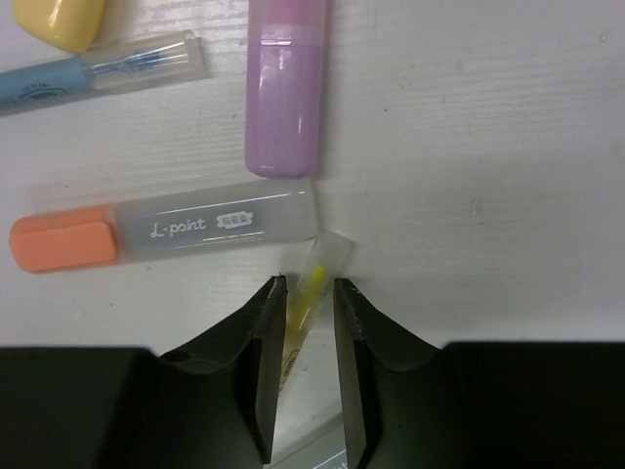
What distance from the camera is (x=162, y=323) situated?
16.2 centimetres

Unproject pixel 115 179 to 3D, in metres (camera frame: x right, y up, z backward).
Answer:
(-0.074, 0.021, -0.146)

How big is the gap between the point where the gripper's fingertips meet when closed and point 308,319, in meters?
0.013

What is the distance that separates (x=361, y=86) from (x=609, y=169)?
0.088 m

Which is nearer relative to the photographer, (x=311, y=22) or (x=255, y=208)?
(x=311, y=22)

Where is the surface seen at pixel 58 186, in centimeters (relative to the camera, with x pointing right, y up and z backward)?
(-9.9, 1.8, -15.0)

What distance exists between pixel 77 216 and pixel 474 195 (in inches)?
5.61

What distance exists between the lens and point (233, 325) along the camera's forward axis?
95 millimetres

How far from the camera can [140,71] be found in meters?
0.133

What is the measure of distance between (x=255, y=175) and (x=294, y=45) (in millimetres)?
46

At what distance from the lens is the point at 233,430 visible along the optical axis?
63 millimetres

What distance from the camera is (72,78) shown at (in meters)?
0.129

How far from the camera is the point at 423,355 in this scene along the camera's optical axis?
0.074 metres

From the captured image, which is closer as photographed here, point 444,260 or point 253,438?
point 253,438

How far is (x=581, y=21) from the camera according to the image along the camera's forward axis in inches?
4.63

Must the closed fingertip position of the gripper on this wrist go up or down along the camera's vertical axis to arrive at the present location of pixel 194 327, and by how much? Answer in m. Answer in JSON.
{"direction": "down", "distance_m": 0.019}

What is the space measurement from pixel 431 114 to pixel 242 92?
0.213 ft

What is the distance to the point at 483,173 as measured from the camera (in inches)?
5.23

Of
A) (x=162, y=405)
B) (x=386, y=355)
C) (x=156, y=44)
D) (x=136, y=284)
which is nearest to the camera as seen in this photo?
(x=162, y=405)

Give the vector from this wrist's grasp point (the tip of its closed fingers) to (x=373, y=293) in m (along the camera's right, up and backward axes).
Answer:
(0.025, -0.003, 0.000)

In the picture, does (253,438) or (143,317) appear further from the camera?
(143,317)

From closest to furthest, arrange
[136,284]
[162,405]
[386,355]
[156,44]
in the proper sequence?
1. [162,405]
2. [386,355]
3. [156,44]
4. [136,284]

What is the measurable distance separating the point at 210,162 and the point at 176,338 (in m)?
0.077

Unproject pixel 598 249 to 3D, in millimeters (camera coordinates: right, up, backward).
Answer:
(103, -6, -136)

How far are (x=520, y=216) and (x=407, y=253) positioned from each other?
0.136 ft

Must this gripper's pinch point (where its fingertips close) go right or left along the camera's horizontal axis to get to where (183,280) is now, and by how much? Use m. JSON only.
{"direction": "left", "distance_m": 0.051}

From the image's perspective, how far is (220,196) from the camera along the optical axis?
0.142 meters
